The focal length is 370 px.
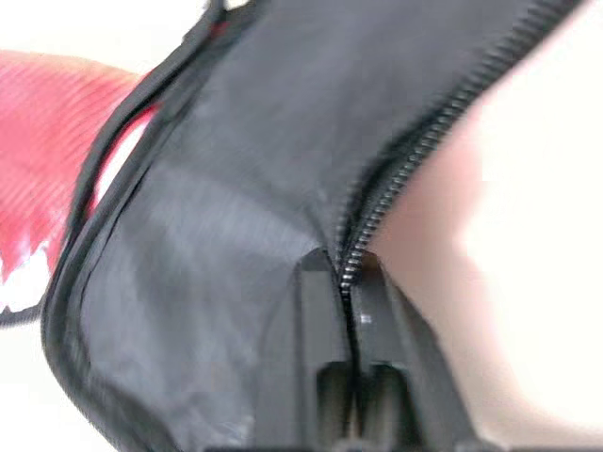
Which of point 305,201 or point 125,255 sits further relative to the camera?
point 125,255

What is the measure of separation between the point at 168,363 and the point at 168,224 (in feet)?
0.160

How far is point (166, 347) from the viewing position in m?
0.126

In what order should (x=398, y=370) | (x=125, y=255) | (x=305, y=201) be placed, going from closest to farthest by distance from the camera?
(x=398, y=370)
(x=305, y=201)
(x=125, y=255)

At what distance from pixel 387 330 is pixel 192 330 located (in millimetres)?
77

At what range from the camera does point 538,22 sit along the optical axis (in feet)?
0.309

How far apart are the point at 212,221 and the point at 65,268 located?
7.3cm

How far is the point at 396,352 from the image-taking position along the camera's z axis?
6.3 cm

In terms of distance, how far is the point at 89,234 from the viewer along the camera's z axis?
15.2cm

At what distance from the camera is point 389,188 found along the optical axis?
0.081 m

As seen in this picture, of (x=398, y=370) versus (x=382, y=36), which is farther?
(x=382, y=36)

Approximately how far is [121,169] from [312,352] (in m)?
0.126

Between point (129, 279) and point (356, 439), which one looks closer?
point (356, 439)

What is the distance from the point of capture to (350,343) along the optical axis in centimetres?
6.6

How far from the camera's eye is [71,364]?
143mm

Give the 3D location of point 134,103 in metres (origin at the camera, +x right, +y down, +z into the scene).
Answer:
(-0.071, -0.054, 0.160)

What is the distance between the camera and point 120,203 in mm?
151

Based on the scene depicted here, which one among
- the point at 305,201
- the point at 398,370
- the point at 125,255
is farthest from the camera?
the point at 125,255

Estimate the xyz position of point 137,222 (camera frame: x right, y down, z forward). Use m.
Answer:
(-0.063, -0.001, 0.145)

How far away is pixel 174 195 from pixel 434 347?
0.352 feet

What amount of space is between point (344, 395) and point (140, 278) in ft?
0.323

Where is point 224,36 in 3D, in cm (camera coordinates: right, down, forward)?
(-3.0, -8.0, 15.6)

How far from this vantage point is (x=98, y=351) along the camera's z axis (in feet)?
0.462
